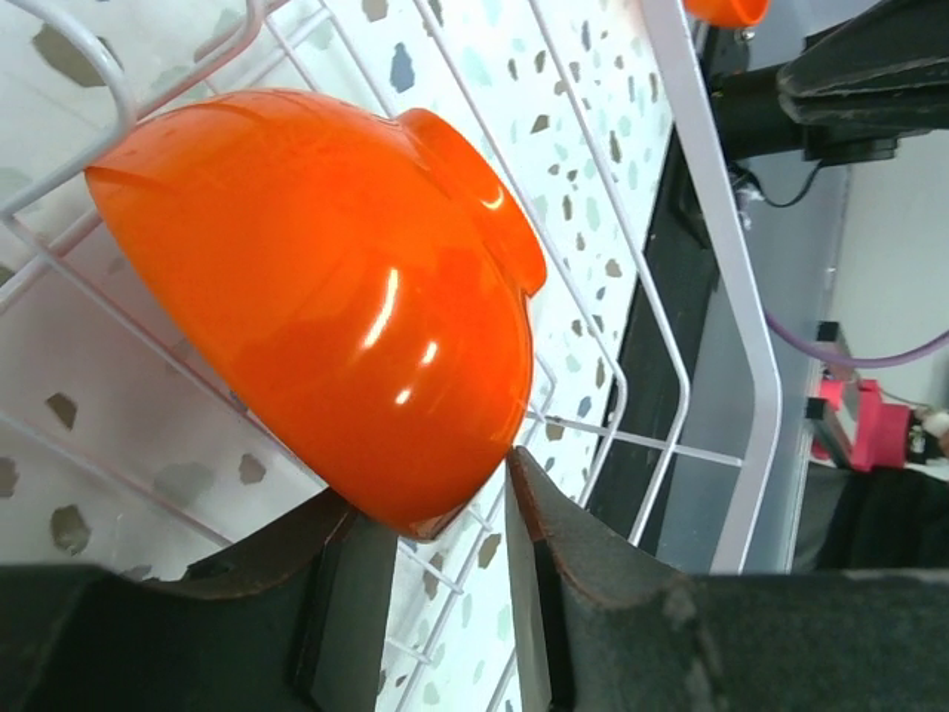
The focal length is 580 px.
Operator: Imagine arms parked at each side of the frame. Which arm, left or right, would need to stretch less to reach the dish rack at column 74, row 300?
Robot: left
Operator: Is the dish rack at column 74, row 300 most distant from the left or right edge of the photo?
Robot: right
